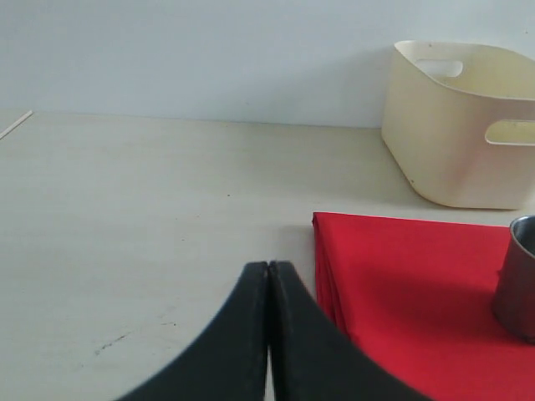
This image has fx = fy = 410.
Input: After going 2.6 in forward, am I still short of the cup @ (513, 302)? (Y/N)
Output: Y
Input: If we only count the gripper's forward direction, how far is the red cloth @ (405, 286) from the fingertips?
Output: approximately 187 mm
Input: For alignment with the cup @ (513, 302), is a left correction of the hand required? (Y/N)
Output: N
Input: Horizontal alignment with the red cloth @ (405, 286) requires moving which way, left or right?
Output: right
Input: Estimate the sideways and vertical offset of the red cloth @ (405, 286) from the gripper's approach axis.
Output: right by 113 mm; down by 127 mm
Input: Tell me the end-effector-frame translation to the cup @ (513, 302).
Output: right by 179 mm; down by 117 mm; forward by 152 mm
